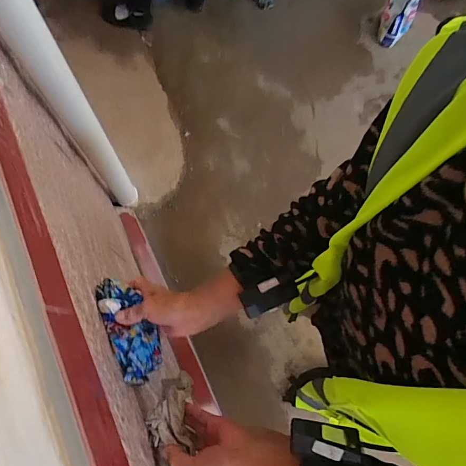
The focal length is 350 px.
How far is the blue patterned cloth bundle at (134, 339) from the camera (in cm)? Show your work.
Edge pixels: (105, 278), (144, 384)
True size: about 15.6 cm
Apparent size = sqrt((144 - 105)^2 + (384 - 278)^2) = 113 px
Depth = focal length * true size / apparent size = 350 * 15.6 / 113 = 48.3 cm
